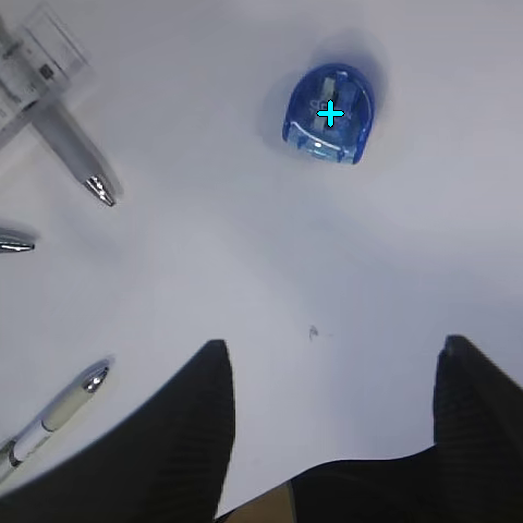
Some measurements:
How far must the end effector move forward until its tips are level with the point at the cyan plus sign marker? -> roughly 12.4 cm
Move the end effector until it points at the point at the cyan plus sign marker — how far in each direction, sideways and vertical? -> right 0.3 cm, then up 3.0 cm
